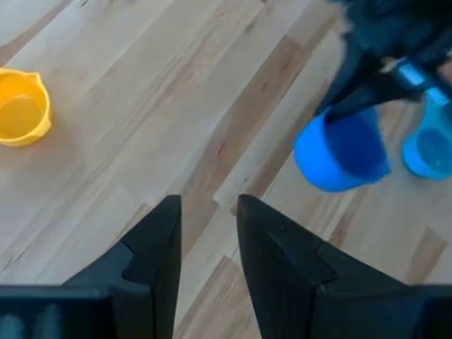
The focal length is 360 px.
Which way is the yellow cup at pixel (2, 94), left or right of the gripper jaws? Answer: Left
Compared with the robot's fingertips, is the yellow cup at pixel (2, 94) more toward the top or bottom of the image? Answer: Top
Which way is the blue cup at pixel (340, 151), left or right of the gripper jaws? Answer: Right
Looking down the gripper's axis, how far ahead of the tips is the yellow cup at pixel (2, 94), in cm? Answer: 26.8 centimeters
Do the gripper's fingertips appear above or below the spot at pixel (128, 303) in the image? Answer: Above
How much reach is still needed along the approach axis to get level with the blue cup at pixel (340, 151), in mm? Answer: 214 millimeters
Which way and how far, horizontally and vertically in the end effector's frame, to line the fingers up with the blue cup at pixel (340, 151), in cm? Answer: 13.6 centimeters to the right and 5.9 centimeters down
